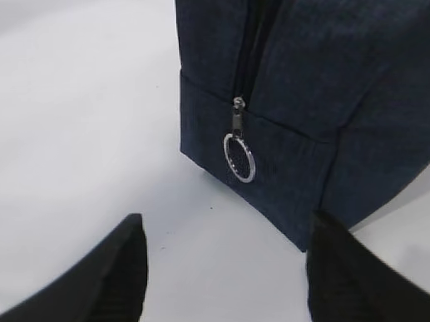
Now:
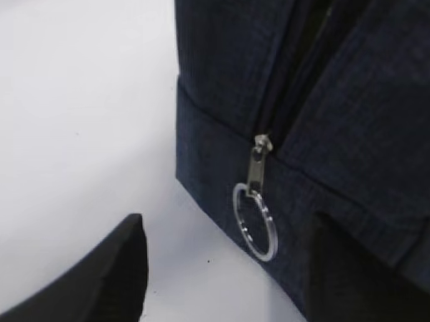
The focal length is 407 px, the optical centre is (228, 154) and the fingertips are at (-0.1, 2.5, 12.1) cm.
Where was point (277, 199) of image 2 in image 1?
[252, 139]
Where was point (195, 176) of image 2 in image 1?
[196, 139]
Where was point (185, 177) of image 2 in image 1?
[188, 144]
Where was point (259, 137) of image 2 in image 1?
[236, 99]
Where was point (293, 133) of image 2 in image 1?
[254, 91]
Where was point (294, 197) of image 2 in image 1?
[262, 136]
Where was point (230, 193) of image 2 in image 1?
[221, 143]
